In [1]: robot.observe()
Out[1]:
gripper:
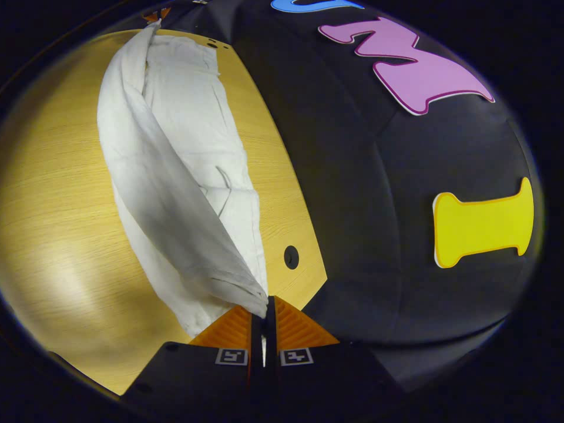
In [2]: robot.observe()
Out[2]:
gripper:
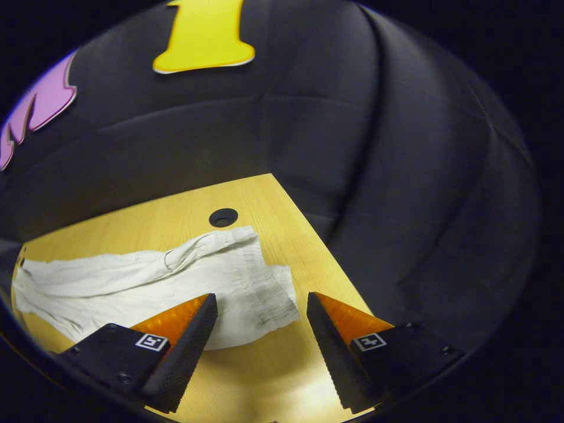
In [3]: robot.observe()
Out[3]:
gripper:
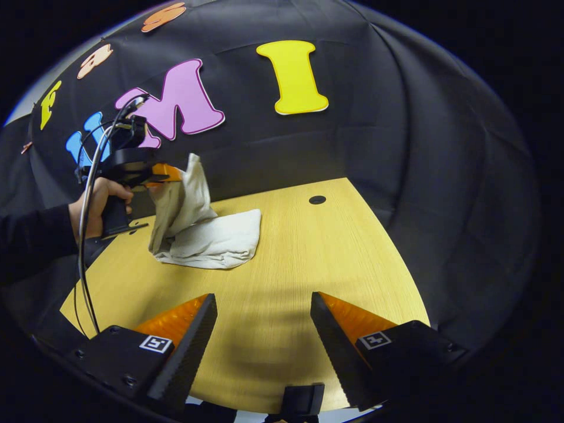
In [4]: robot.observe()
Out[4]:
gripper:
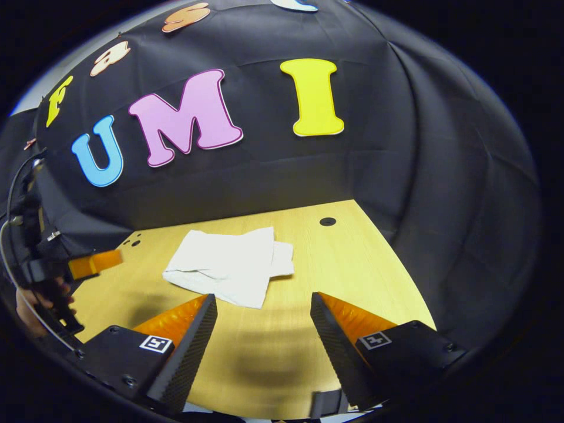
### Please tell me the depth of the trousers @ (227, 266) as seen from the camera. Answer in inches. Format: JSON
{"estimate_in": 17.4}

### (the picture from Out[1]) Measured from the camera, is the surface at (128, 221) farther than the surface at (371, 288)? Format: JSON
{"estimate": false}

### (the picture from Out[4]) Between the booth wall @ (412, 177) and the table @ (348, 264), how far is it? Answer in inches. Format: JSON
{"estimate_in": 17.3}

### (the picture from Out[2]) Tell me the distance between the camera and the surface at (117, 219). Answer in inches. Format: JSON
{"estimate_in": 12.1}

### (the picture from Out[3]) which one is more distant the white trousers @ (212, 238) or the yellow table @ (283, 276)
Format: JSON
{"estimate": "white trousers"}

